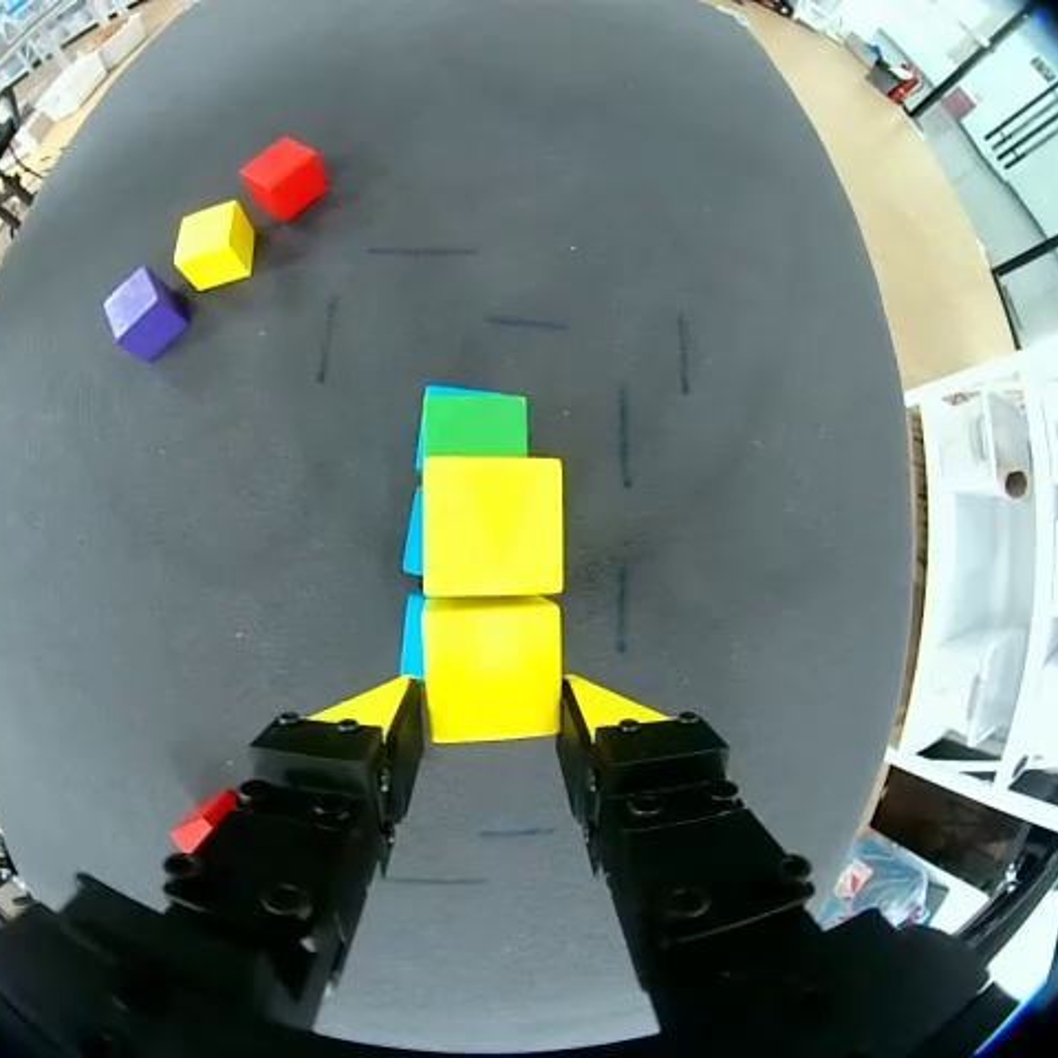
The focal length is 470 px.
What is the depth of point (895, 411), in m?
0.21
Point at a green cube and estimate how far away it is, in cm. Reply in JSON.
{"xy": [463, 424], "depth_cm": 12.9}
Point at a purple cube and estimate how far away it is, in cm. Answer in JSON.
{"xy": [146, 314], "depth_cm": 14.7}
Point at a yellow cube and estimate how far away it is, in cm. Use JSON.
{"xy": [494, 649], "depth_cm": 9.3}
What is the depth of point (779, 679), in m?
0.20
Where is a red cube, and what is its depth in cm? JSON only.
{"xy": [283, 177], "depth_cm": 15.7}
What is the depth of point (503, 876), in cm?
17.7
